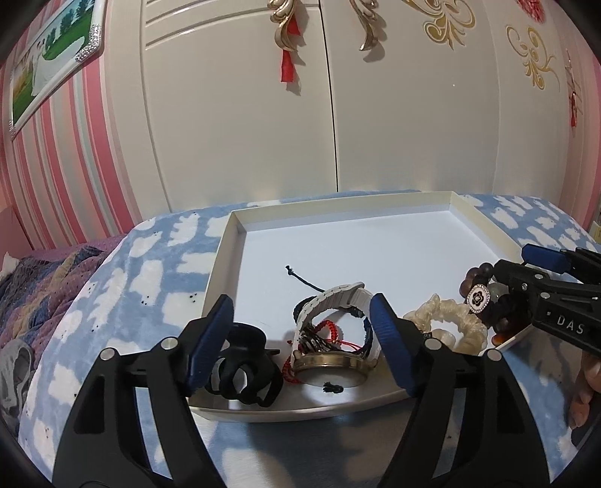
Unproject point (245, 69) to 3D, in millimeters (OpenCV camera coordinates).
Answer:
(-85, -261, 279)

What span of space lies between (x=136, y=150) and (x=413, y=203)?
48.2 cm

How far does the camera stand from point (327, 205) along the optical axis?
0.298 metres

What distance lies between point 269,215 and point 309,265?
0.096 metres

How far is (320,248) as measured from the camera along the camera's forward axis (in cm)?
26.3

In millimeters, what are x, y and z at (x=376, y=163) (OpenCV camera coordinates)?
(131, -130, 365)

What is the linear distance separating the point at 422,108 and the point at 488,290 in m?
0.324

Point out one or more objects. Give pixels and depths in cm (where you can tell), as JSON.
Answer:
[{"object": "tangled cords", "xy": [332, 330]}, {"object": "tray", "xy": [376, 210], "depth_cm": 30.5}]

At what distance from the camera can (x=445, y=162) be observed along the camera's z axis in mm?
365

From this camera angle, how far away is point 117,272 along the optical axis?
9.54 inches

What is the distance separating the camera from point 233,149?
0.347 m

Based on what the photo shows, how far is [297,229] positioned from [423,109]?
0.303 meters

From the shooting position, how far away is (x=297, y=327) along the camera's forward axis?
0.433 feet

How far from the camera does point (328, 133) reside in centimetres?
34.0

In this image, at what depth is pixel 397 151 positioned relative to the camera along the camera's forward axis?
353 mm

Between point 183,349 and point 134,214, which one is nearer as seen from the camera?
point 183,349

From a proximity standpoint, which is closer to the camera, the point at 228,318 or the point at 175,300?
the point at 228,318

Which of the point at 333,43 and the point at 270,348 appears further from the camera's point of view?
the point at 333,43
